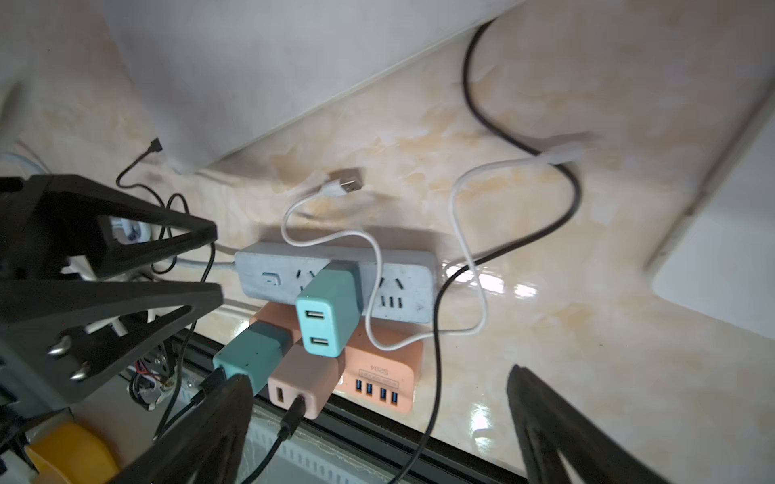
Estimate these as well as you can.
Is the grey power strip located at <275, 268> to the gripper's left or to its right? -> left
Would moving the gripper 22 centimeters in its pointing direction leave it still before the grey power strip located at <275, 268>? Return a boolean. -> False
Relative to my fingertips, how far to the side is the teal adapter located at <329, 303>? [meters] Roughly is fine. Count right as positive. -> -0.03
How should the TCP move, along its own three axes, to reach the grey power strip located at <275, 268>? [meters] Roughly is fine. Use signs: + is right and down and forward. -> -0.09, 0.04, 0.13
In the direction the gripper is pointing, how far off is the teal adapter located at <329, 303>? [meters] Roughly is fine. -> 0.06
